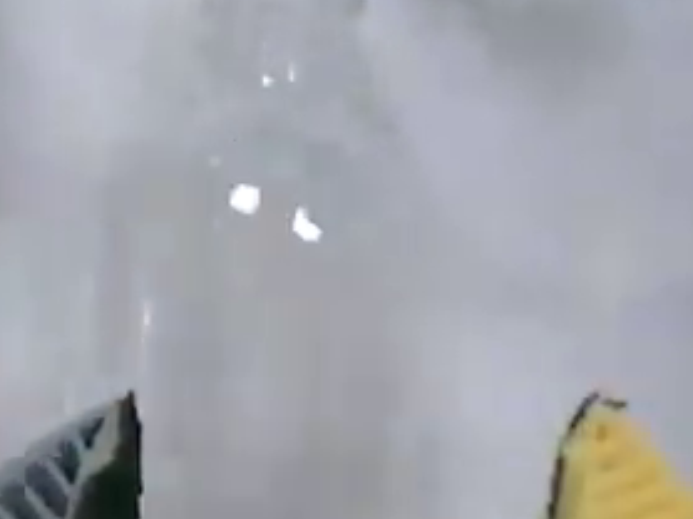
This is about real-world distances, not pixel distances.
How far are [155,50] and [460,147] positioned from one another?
44mm

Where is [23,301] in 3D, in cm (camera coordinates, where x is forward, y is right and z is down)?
(16.0, -4.7, 0.6)

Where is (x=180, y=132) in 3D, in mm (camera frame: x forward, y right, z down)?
(154, -23, -18)

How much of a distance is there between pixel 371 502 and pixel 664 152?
0.217 feet

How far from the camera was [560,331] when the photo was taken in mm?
166

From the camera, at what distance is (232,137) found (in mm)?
155

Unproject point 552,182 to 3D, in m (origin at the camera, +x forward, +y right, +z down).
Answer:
(0.160, 0.028, -0.011)

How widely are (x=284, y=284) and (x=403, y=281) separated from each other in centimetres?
1.7

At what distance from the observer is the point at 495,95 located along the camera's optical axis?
6.13 inches

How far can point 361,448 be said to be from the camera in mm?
169

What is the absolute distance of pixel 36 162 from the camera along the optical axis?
0.505 ft

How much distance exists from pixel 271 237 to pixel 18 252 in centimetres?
3.7

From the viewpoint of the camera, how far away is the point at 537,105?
0.157 m

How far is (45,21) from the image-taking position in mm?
148

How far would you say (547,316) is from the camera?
0.165 meters

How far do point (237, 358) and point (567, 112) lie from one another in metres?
0.058

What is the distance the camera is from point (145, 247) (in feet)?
0.522

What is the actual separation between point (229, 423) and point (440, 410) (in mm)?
31
